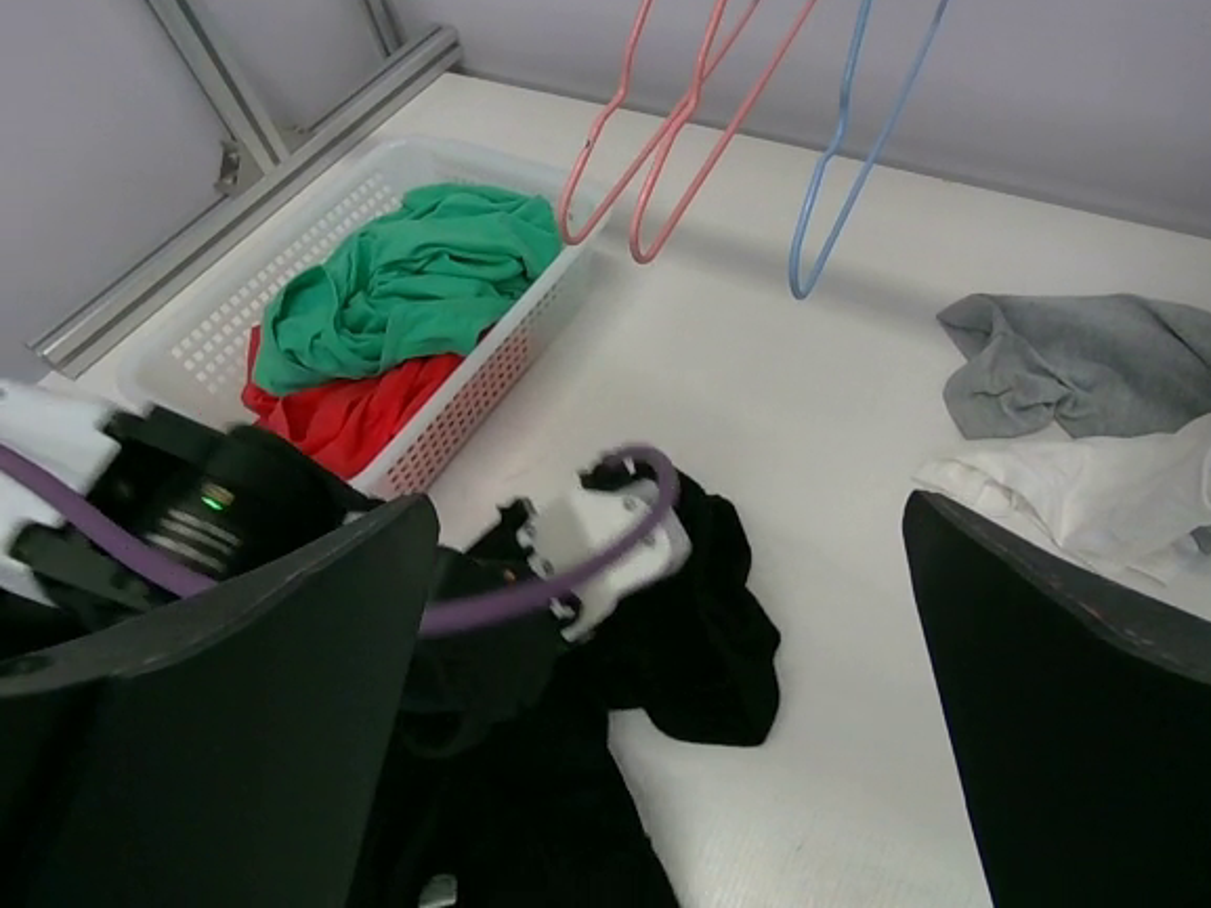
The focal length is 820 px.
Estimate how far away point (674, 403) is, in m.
0.68
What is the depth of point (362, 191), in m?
0.76
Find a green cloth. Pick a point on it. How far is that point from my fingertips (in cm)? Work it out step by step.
Where the fingertips would meet: at (666, 512), depth ≈ 14.9 cm
Green cloth: at (416, 284), depth ≈ 61.9 cm
Ahead = object depth − fingertip depth = 61.9 − 14.9 = 47.0 cm
Right of the fingertips ≈ -19.3 cm
Down from the fingertips ≈ -11.7 cm
Total distance = √(ahead² + right² + down²) = √(47.0² + (-19.3)² + (-11.7)²) = 52.1 cm
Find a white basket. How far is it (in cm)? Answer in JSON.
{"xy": [189, 368], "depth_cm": 67.1}
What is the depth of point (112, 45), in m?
0.77
